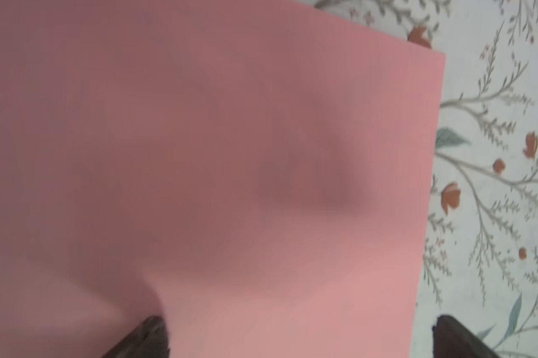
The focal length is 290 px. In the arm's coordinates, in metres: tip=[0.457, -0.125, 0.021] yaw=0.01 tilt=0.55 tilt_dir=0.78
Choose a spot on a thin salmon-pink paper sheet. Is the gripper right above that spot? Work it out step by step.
Thin salmon-pink paper sheet: at (177, 138)
Where the gripper would land: (278, 301)
Gap right in the image ≈ -0.034 m
Gap up in the image ≈ 0.059 m
Image right, in the arm's axes = (cos(yaw), sin(yaw)) = (cos(0.01), sin(0.01)) = (1.000, 0.010)
Image up, in the arm's axes = (-sin(yaw), cos(yaw)) = (-0.010, 1.000)
Move = gap right · image right + gap up · image up = -0.034 · (1.000, 0.010) + 0.059 · (-0.010, 1.000) = (-0.035, 0.059) m
New position = tip + move = (0.457, -0.125) + (-0.035, 0.059) = (0.422, -0.066) m
Length of the move = √((-0.035)² + 0.059²) = 0.069 m
Lined up (within 0.02 m)? 0.069 ≥ 0.02, so no
